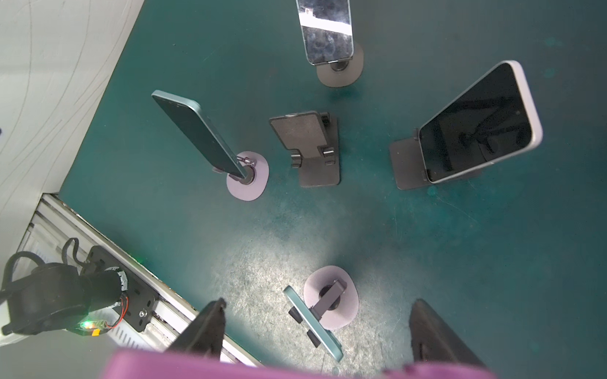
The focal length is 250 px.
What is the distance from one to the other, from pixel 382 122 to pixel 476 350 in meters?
0.315

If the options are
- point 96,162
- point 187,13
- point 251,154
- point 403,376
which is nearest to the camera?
point 403,376

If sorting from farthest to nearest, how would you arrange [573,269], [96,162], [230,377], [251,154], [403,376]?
[96,162]
[251,154]
[573,269]
[403,376]
[230,377]

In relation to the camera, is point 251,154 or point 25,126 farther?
point 25,126

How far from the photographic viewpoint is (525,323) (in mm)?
299

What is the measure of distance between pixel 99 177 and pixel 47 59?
0.810 ft

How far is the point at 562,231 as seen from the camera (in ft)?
0.964

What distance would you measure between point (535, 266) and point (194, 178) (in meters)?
0.550

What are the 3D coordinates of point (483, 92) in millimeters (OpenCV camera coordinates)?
(163, -83, 209)

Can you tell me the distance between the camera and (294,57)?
0.447m

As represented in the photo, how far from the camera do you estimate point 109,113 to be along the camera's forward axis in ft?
1.945

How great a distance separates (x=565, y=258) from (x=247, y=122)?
1.652 feet

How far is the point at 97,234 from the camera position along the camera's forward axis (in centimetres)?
56.1

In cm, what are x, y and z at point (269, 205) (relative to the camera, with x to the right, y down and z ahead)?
(-5.7, 2.4, 43.3)

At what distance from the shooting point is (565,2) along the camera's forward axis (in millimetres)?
313

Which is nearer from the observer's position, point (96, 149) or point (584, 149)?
point (584, 149)

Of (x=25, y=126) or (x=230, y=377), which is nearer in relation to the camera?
(x=230, y=377)

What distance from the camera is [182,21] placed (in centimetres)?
55.1

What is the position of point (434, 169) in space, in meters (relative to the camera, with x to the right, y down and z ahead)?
(0.164, -0.024, 0.298)

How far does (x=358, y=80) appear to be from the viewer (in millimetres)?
402

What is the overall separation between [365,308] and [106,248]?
53.1cm

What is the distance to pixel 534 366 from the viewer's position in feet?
0.962

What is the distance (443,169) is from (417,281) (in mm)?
156
